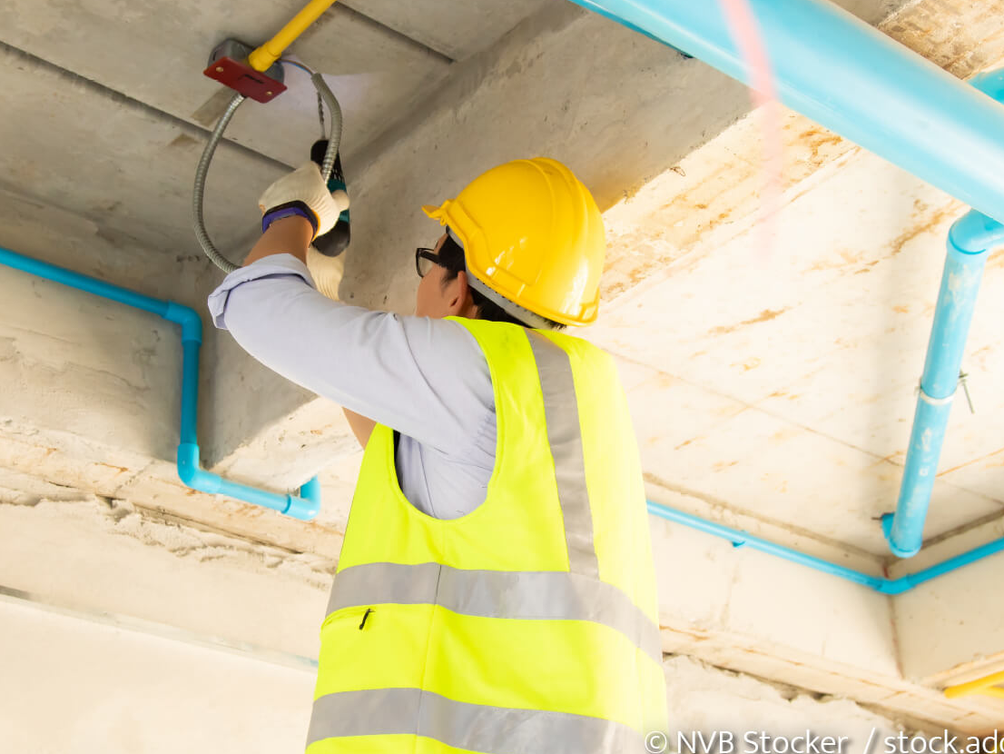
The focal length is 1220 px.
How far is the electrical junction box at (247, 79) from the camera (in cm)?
232.4
